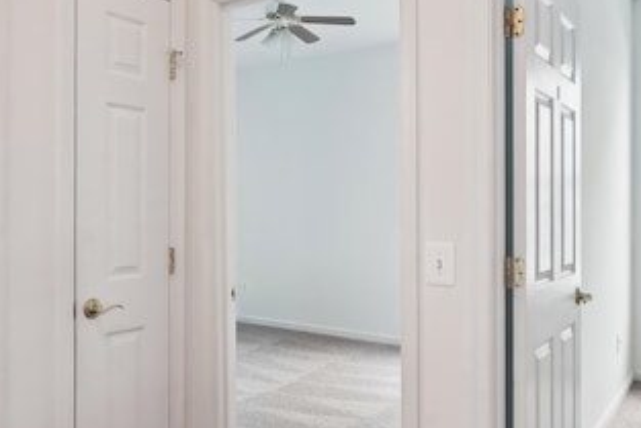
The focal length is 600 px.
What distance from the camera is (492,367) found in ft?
5.76

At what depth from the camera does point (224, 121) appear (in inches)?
92.5

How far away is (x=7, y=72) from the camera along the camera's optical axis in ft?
5.72

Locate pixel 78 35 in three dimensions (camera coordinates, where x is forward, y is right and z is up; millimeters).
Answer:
(1961, -815, 597)

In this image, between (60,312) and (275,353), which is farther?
(275,353)

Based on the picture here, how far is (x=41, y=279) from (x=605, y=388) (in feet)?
11.5

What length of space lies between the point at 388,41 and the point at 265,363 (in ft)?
10.7

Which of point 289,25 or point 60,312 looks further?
point 289,25

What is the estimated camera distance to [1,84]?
1.72 metres

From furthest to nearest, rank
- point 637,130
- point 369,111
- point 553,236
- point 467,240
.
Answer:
point 369,111
point 637,130
point 553,236
point 467,240

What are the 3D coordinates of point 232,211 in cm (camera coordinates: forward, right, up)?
(240, -36, 1)

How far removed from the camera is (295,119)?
655 centimetres

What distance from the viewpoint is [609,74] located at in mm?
3997

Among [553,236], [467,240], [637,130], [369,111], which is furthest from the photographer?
[369,111]

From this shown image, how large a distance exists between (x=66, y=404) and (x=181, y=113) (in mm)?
1149

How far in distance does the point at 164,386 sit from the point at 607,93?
3242mm

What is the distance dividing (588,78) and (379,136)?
2.69 metres

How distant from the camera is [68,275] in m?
1.90

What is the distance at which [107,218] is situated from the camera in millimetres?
2052

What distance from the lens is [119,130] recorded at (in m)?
2.10

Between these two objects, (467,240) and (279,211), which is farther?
(279,211)

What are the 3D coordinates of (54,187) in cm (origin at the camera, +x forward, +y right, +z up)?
(186, -86, 9)

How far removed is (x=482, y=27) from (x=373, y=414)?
2.80 m
